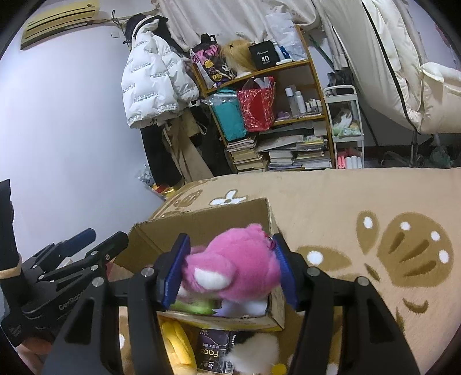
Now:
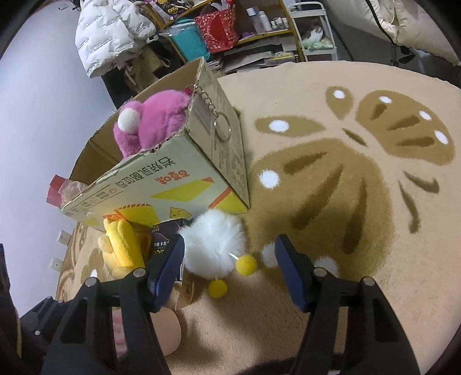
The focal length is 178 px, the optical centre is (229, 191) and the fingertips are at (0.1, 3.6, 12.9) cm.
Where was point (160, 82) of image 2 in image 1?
[225, 209]
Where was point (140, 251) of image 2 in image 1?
[193, 351]
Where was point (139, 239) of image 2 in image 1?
[191, 340]
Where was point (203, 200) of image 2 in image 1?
[253, 328]
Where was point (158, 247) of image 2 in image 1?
[206, 347]
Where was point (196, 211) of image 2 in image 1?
[244, 330]
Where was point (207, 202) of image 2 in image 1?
[255, 328]
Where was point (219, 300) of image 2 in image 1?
out of view
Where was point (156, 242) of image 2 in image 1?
[204, 343]
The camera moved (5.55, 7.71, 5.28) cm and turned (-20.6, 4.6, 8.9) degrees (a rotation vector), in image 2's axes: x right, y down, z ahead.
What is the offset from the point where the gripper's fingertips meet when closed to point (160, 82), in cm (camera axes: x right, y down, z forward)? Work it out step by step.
Same point in image 1: (225, 209)
Lens distortion: too large to triangulate
Depth ≈ 17.9 cm
Right of the camera ≈ -8.6 cm
Down from the camera ≈ -13.5 cm
Offset = (right, down, depth) - fingertips = (-8.6, -13.5, 17.9) - (0.1, 3.6, 12.9) = (-8.7, -17.1, 5.0) cm
If I closed now, would that point be between the fingertips? no
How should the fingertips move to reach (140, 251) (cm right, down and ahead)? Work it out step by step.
Same point in image 1: (193, 351)
Lens distortion: too large to triangulate
Depth ≈ 15.4 cm
Right of the camera ≈ -8.9 cm
Down from the camera ≈ 5.9 cm
Offset = (right, down, depth) - fingertips = (-8.9, 5.9, 15.4) - (0.1, 3.6, 12.9) = (-9.0, 2.3, 2.5) cm
If I closed now, would that point be between the fingertips? no
